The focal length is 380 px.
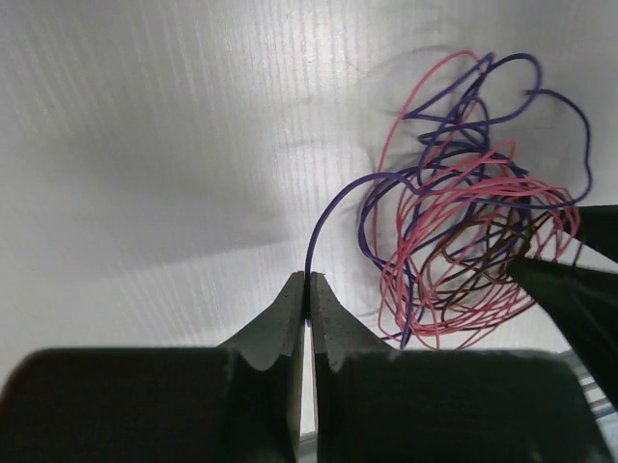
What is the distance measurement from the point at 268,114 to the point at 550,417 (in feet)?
0.431

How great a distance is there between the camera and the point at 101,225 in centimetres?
14.7

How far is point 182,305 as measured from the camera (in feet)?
0.569

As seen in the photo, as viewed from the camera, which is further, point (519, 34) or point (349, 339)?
point (519, 34)

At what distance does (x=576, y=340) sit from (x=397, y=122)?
0.409ft

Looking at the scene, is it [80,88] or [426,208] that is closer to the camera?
[80,88]

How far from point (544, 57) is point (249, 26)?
12.3cm

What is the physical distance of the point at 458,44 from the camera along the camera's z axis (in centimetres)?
14.3

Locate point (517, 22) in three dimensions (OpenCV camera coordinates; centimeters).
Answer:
(8.6, -8.6, 14.4)

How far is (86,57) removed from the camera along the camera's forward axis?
12.0cm

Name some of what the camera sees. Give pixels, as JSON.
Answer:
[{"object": "single purple cable", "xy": [328, 212]}]

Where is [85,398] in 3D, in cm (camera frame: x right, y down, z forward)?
(-1.7, 1.3, 3.1)

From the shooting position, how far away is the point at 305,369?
0.700 feet

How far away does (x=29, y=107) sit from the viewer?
0.405 ft

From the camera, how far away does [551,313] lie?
0.548ft

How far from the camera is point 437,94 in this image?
5.95 inches

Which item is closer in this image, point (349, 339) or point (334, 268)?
point (349, 339)

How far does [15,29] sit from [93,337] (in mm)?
122
